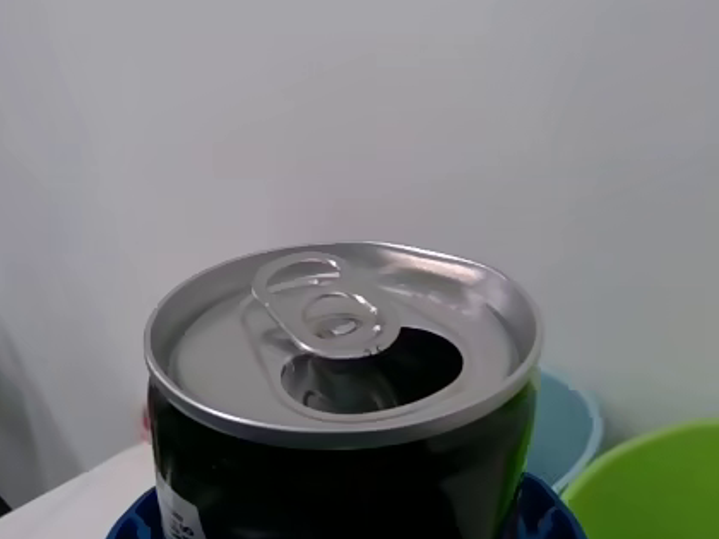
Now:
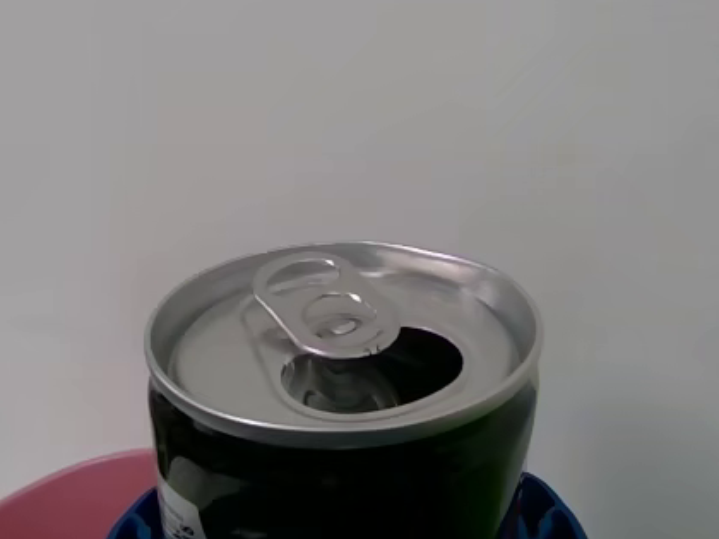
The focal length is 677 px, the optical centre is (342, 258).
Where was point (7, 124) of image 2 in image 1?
[225, 127]
